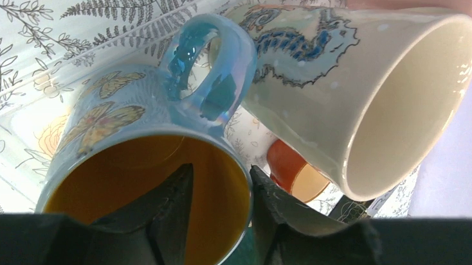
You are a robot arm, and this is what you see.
**If a spotlight crossed the photo starting at the left edge, would it light the cream dragon mug @ (x=361, y=86) before or after lighting the centre?
[a] before
[b] after**
b

**Someone facing the camera is told to glance toward the blue butterfly mug @ (x=123, y=111). With 12 o'clock straight ahead, should they glance nearer 3 o'clock or 9 o'clock?
[a] 9 o'clock
[b] 3 o'clock**
b

**If the photo were rotated 360 degrees, which side would the blue butterfly mug @ (x=123, y=111) end up on, left or right?
[a] right
[b] left**
b

**Which half of the photo could you skip when looking for the cream dragon mug @ (x=361, y=86), right or left?
[a] right
[b] left**
b

